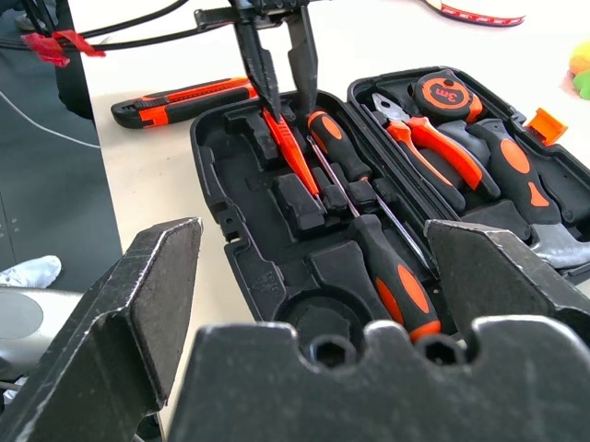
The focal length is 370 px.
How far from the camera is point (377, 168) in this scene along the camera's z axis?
0.919 feet

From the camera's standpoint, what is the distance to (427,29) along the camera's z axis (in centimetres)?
44.4

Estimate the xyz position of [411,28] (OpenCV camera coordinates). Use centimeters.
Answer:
(15.0, -24.0, 44.6)

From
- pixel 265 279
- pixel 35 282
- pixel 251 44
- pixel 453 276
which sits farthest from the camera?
pixel 35 282

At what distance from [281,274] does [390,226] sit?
88 millimetres

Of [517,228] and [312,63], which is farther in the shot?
[312,63]

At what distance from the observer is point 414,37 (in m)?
0.430

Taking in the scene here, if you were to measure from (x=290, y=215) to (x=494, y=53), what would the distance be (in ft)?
1.094

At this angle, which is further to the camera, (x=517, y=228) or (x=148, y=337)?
(x=517, y=228)

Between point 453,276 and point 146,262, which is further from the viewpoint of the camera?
point 453,276

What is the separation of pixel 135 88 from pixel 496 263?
38.3cm

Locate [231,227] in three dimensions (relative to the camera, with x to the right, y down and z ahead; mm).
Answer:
(-37, 4, 236)

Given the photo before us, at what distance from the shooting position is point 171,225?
0.086 m

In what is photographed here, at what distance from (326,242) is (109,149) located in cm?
20.5

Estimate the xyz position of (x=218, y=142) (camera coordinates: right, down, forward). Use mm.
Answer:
(-58, -65, 297)

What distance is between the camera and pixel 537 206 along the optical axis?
0.820 feet

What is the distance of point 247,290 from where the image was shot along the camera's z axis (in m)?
0.210

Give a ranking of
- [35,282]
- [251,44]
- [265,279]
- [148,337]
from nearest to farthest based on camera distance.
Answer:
[148,337] < [265,279] < [251,44] < [35,282]

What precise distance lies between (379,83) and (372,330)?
327mm

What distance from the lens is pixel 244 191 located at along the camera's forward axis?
268 millimetres

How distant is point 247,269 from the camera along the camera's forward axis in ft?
0.723

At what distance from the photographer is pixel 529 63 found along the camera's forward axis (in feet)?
1.304

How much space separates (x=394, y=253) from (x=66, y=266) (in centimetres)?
109.8
